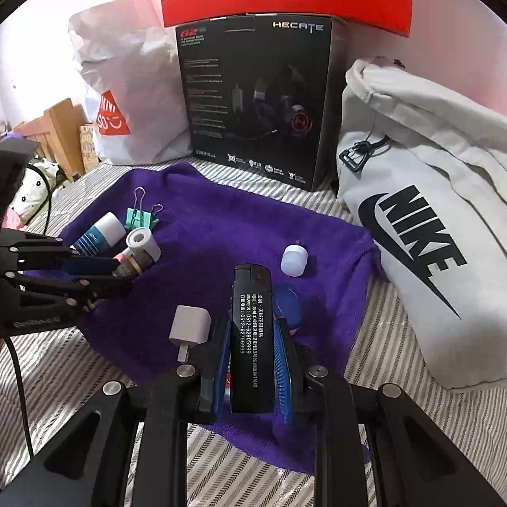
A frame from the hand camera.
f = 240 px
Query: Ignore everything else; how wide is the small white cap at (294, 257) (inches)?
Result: about 0.9 inches
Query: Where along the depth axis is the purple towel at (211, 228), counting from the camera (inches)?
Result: about 10.5 inches
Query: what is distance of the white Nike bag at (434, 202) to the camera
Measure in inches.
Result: about 5.7 inches
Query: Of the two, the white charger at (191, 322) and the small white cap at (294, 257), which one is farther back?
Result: the small white cap
